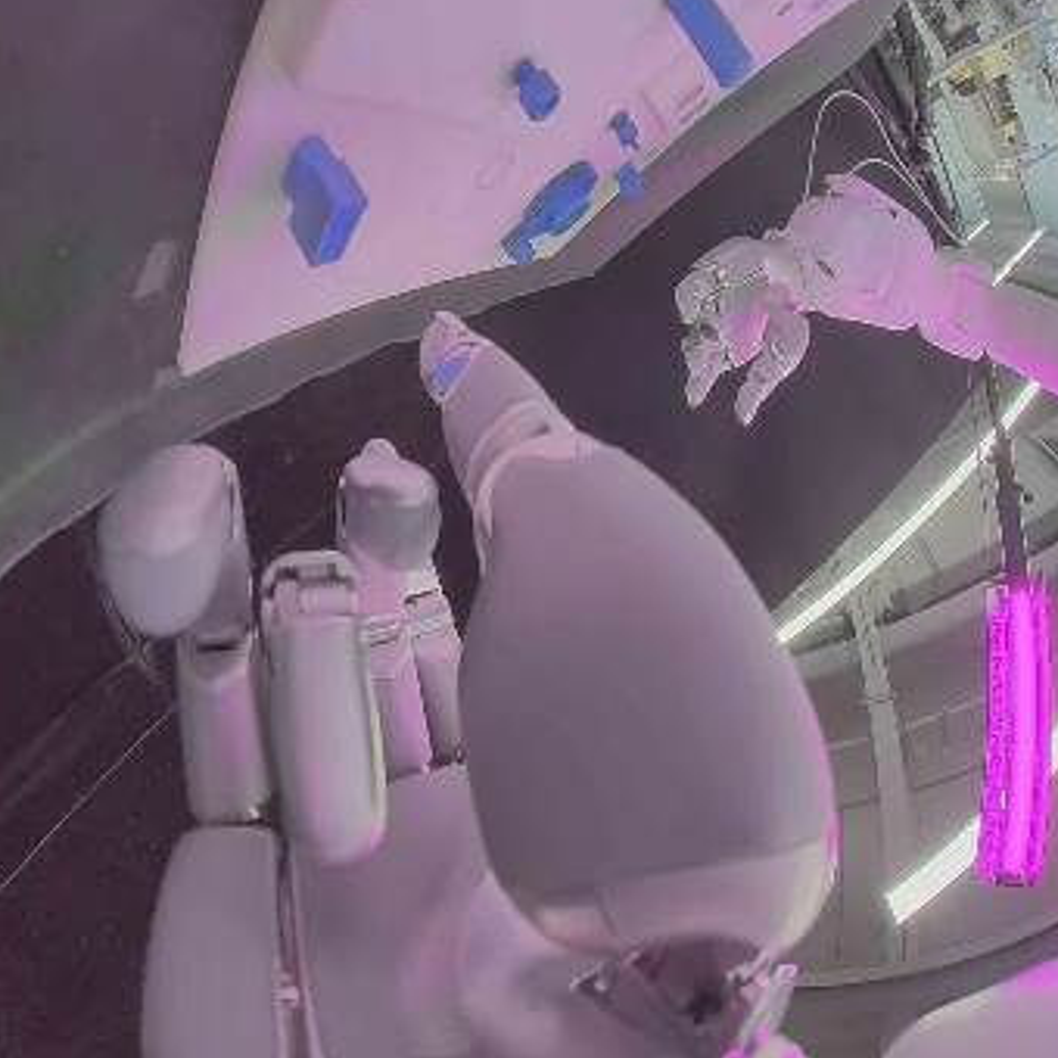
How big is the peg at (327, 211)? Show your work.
Real size ≈ 3.1 cm
Edges: (316, 139), (335, 262)
Apparent size = √((335 − 316)² + (262 − 139)²) = 124 px
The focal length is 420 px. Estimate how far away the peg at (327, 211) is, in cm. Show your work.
Depth = focal length × real size ÷ apparent size = 420 × 3.1 ÷ 124 = 10.5 cm
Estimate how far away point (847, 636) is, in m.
2.17
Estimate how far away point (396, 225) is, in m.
0.18
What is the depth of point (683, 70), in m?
0.18
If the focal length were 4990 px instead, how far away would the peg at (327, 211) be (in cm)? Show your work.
Depth = focal length × real size ÷ apparent size = 4990 × 3.1 ÷ 124 = 124.8 cm
